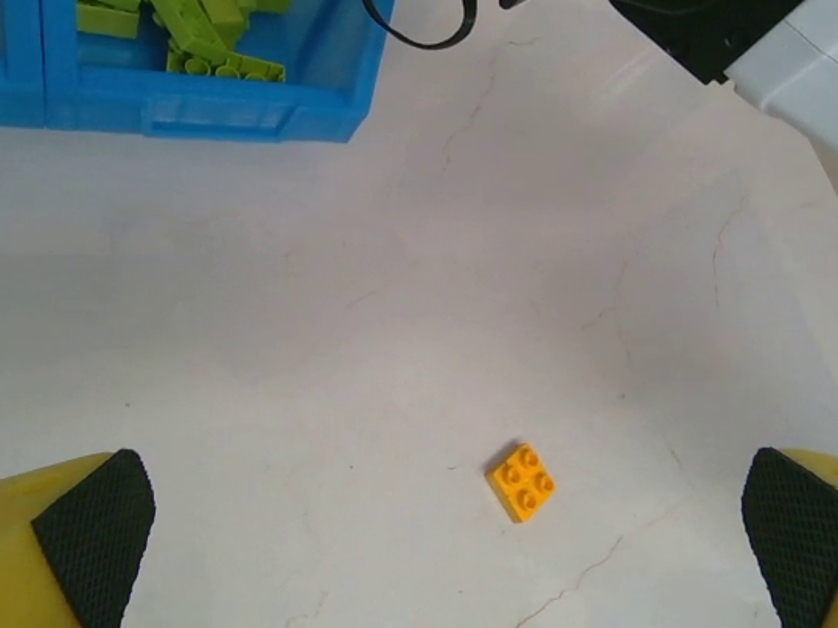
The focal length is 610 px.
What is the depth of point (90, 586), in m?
0.08
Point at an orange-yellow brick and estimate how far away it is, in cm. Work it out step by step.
Pixel: (521, 484)
Edge pixels: (507, 459), (538, 509)
Size in pixels = sqrt((538 - 507)**2 + (509 - 459)**2) = 59 px
Physical size ~ 3.1 cm
Depth = focal length * physical size / size in pixels = 610 * 3.1 / 59 = 32.1 cm
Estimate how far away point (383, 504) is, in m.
0.31
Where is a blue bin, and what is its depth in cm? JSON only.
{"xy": [108, 83], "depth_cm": 26.6}
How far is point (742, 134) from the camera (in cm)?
66.4
